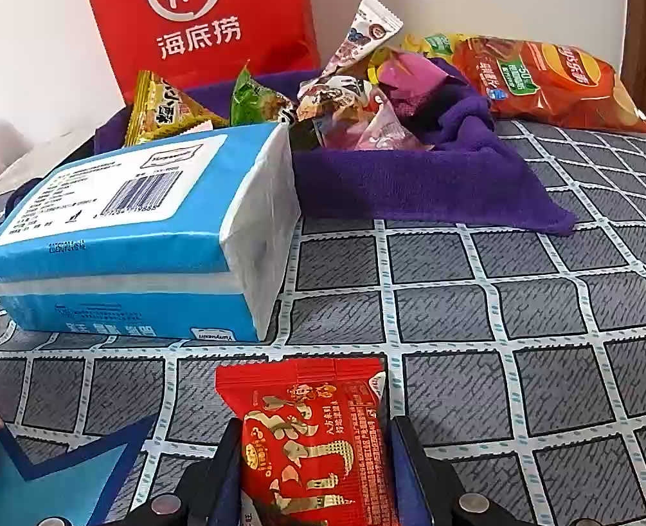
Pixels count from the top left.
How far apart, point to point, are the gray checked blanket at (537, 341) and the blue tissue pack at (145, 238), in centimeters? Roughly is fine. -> 14 cm.
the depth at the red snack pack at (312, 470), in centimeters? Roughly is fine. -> 9 cm.
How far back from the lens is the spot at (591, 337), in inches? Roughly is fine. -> 5 in.
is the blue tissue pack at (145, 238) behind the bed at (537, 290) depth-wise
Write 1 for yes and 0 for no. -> 0
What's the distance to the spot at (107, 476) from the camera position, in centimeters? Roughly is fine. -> 11 cm.
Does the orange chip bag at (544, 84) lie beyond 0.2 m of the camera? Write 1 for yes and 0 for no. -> 1
